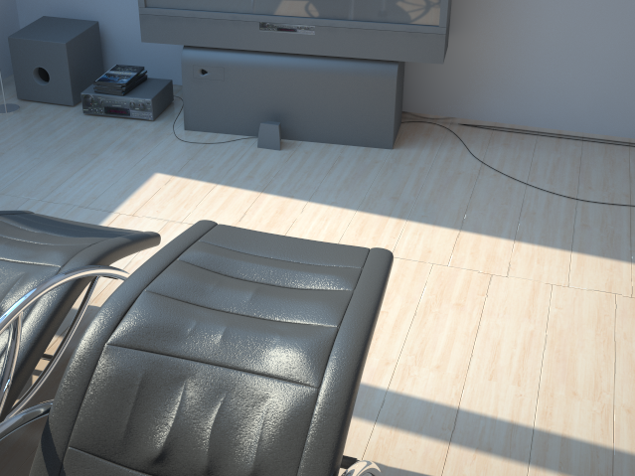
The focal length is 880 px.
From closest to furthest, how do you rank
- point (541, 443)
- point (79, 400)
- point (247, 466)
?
point (247, 466), point (79, 400), point (541, 443)

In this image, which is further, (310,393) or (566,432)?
(566,432)

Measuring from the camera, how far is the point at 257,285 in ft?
7.89

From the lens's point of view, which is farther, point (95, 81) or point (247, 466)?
point (95, 81)

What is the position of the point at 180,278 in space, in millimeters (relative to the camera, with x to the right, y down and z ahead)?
(-371, 110, 2381)

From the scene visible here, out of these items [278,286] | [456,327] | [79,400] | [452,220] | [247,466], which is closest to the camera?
[247,466]

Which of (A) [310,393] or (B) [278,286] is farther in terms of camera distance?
(B) [278,286]

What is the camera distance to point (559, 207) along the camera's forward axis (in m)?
4.28

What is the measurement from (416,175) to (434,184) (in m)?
0.13

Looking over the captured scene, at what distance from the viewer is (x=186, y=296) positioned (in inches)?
91.8

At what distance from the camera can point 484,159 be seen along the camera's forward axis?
4752 mm

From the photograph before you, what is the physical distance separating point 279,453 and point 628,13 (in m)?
3.54

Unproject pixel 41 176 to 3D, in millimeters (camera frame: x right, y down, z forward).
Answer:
(-1428, -319, 4523)

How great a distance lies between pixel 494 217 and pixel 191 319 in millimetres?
2276

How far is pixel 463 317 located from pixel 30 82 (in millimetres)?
3266

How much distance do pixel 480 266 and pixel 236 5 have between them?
6.55ft

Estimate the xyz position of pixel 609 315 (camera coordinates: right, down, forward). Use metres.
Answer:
(1.15, 0.30, 3.49)

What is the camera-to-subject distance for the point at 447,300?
3.57 metres

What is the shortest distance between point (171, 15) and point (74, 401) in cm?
312

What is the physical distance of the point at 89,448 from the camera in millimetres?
2076

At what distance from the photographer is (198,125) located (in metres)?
5.03

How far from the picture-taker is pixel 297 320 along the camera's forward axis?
7.38 ft

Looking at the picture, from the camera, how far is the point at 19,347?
7.73 feet
